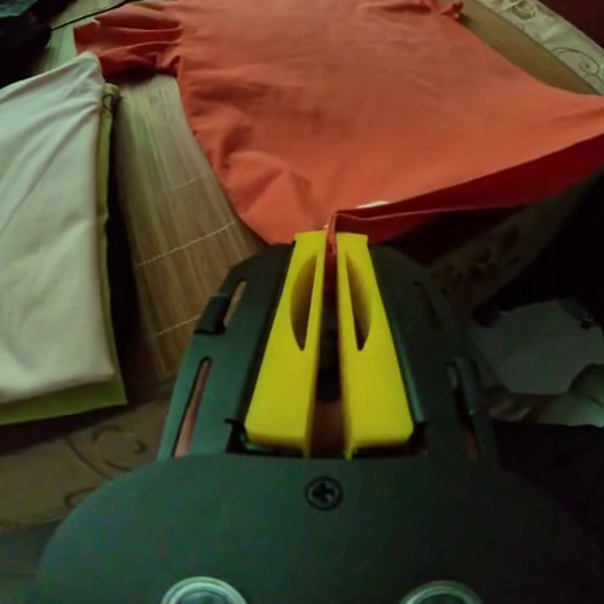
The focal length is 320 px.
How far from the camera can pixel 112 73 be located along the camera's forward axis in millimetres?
461

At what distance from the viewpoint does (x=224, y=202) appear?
380mm

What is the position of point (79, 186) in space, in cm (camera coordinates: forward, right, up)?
(28.9, -24.4, 11.3)

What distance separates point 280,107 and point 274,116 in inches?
0.81

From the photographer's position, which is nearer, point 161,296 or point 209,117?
point 161,296

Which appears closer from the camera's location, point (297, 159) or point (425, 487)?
point (425, 487)

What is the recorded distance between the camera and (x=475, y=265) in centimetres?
41.6

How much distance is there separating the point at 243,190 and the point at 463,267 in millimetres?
305

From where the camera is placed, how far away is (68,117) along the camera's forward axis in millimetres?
310

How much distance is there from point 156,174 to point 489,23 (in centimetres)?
111.5

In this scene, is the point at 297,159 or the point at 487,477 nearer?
the point at 487,477

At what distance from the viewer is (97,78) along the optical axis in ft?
1.119

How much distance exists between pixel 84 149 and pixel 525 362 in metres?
1.448

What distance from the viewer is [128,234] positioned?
1.182 feet

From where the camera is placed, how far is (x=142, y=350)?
318 mm

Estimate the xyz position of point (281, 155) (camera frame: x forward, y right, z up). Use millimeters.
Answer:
(389, -29, 188)

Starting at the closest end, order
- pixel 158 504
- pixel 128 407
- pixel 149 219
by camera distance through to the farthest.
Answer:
pixel 158 504
pixel 128 407
pixel 149 219

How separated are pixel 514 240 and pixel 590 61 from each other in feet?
3.191

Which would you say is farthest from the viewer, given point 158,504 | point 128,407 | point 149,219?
point 149,219

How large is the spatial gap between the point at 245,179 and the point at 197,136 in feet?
0.410

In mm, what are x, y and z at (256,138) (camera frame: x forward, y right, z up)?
(396, -65, 218)

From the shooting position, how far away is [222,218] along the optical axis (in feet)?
1.224

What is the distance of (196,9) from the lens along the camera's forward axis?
1.706 feet
